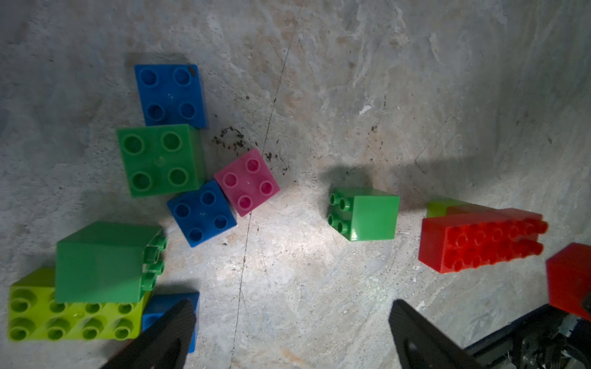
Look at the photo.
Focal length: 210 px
> In this gripper-camera view, which is farther from the fingertips: the lime oblong brick at pixel x=64, y=319 or the pink brick at pixel x=247, y=182?
The lime oblong brick
> Based on the photo, which is farther from the gripper's fingertips: the green brick at pixel x=161, y=150 or the long red lego at pixel x=464, y=240?
The long red lego
